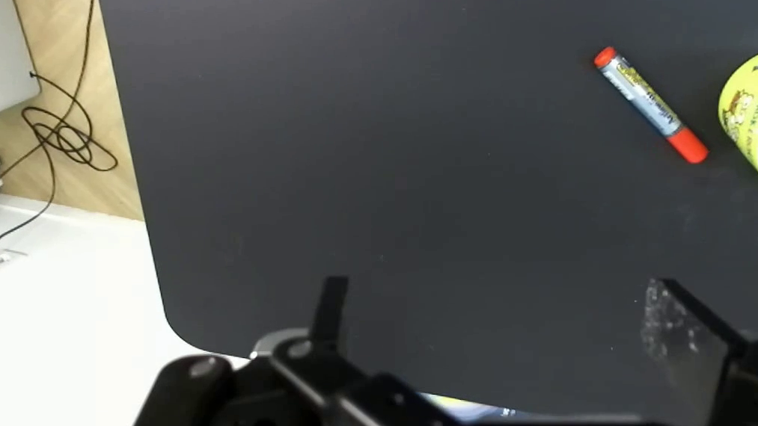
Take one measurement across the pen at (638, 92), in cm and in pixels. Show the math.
Real size ≈ 13.1 cm
Endpoints: (600, 52), (703, 159)
Size in pixels = √((703 - 600)² + (159 - 52)²) = 149 px
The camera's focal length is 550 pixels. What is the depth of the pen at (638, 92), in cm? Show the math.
Distance from the camera = focal length × real size / size in pixels = 550 × 13.1 / 149 = 48.4 cm
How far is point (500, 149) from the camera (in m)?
0.521
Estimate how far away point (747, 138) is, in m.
0.400
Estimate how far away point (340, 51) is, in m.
0.502
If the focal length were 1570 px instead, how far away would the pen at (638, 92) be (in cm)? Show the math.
Distance from the camera = focal length × real size / size in pixels = 1570 × 13.1 / 149 = 138.0 cm
